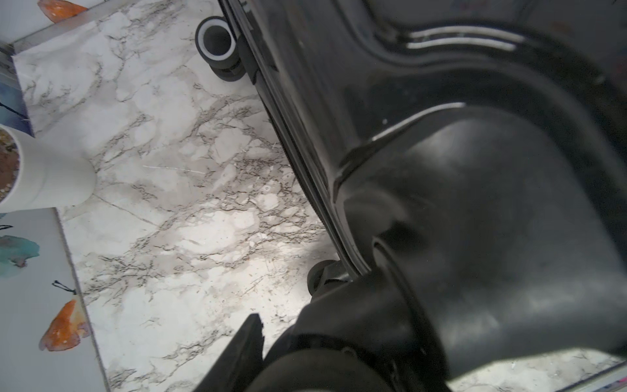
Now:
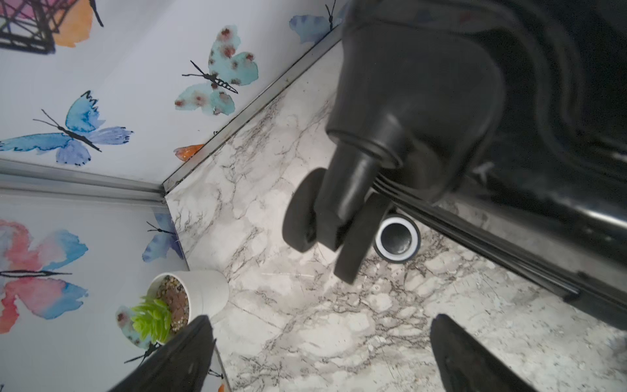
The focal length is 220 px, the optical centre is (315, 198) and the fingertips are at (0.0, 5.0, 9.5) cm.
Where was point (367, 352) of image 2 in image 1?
[247, 248]
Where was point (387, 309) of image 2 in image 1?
[273, 209]
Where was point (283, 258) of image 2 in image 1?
[172, 152]
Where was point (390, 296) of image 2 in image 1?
[277, 197]
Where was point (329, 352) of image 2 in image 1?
[208, 249]
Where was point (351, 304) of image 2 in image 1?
[239, 203]
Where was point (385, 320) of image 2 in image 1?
[269, 218]
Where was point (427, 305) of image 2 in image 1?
[308, 206]
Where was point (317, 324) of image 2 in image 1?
[200, 222]
